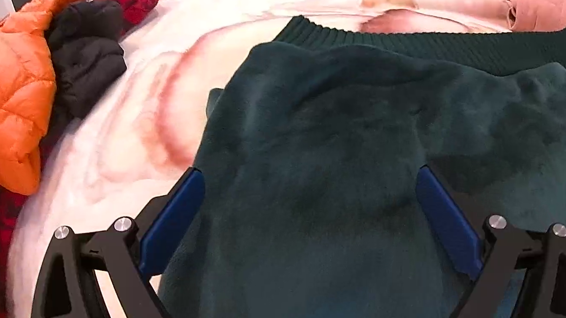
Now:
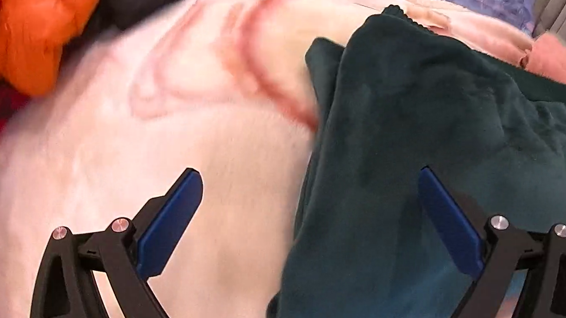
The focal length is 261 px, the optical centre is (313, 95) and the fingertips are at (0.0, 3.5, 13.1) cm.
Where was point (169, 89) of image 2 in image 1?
[105, 174]
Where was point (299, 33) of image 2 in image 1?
[212, 82]
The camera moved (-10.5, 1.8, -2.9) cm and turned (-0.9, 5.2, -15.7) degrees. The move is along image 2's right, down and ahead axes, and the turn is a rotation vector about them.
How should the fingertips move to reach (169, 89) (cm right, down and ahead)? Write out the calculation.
Match in image 1: (105, 174)
Lens distortion: too large to triangulate
Estimated depth ≈ 18.8 cm
Right of the camera ≈ -11.6 cm
Down from the camera ≈ -0.5 cm
Offset = (right, down, depth) − fingertips = (-11.6, -0.5, 18.8) − (0.0, 3.5, 13.1) = (-11.6, -4.0, 5.7) cm
Would the fingertips close on that exact spot? no
